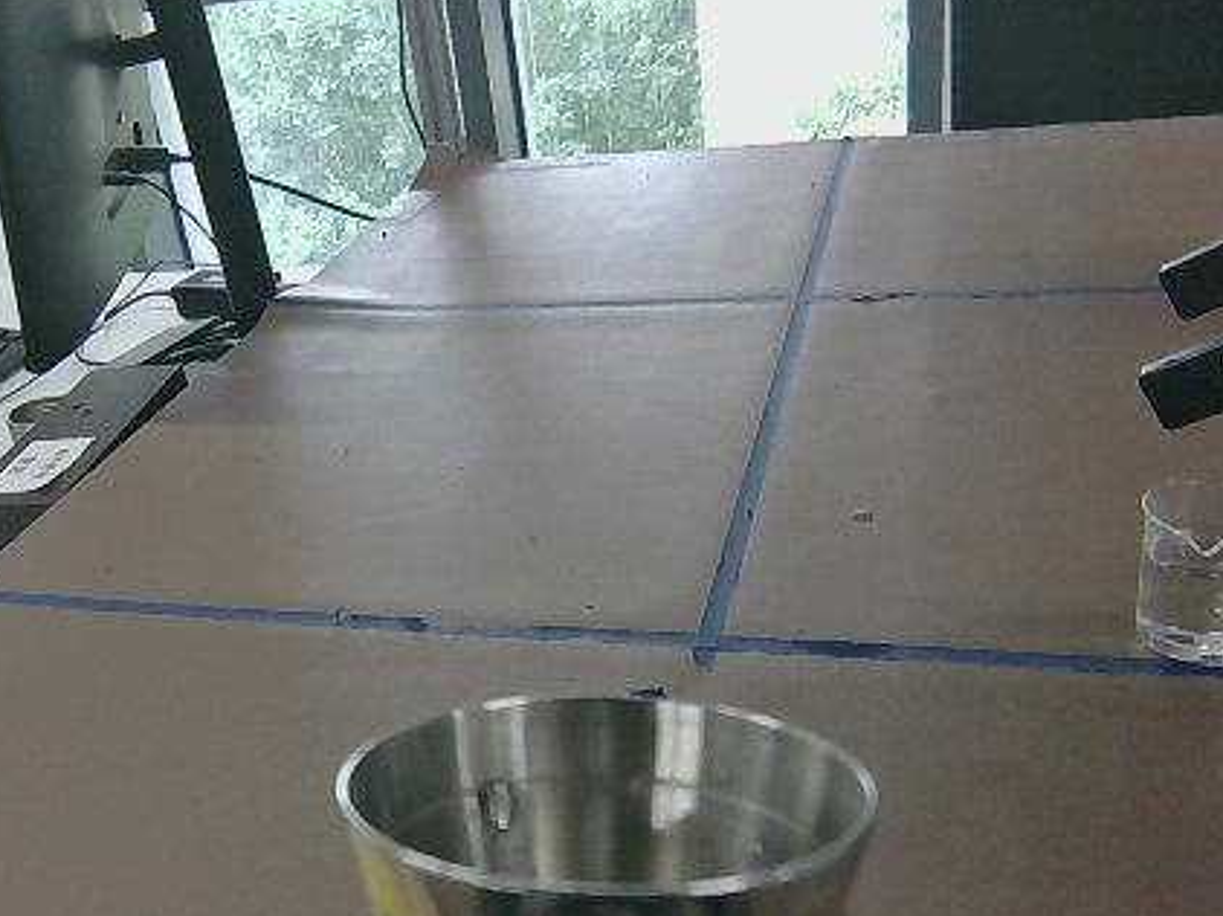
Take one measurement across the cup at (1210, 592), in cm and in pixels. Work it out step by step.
Real size ~ 7.0 cm
Edge pixels: (1206, 665), (1217, 483)
Apparent size = sqrt((1217 - 1206)**2 + (665 - 483)**2) = 182 px
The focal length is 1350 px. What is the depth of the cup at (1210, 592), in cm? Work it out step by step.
Distance from the camera = focal length * real size / apparent size = 1350 * 7.0 / 182 = 51.9 cm
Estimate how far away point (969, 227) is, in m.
0.979
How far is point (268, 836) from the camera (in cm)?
50.9
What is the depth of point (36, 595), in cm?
69.7
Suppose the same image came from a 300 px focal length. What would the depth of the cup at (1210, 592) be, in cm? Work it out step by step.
Distance from the camera = focal length * real size / apparent size = 300 * 7.0 / 182 = 11.5 cm
